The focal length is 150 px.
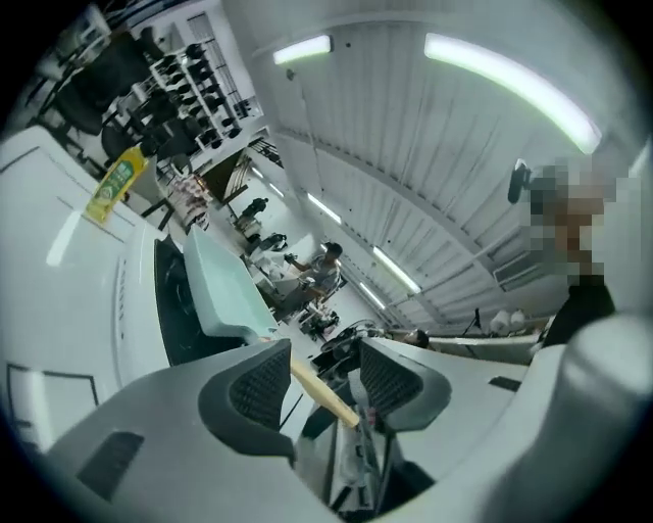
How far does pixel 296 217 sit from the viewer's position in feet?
15.417

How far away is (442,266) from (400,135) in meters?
2.071

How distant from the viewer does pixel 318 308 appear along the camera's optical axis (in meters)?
4.859

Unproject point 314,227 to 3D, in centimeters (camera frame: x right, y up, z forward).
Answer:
(-34.3, 104.6, 460.3)

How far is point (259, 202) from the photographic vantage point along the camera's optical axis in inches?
186.83

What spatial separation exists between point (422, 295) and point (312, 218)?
3719 mm

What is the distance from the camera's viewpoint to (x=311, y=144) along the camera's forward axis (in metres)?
2.521

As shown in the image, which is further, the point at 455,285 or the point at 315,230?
the point at 315,230

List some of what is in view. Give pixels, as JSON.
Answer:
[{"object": "handle", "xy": [320, 393]}]

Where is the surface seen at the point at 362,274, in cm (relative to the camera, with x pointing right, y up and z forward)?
(117.1, -40.2, 484.8)

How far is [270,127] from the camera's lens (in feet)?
9.233

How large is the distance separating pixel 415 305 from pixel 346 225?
2854mm

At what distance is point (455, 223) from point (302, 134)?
3274 millimetres

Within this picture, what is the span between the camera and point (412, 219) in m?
2.205

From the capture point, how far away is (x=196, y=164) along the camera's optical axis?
7.532ft

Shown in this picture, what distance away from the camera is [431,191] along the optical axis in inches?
64.32

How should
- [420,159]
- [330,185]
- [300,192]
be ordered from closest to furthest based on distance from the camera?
[420,159], [330,185], [300,192]

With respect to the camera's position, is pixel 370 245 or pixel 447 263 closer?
pixel 447 263
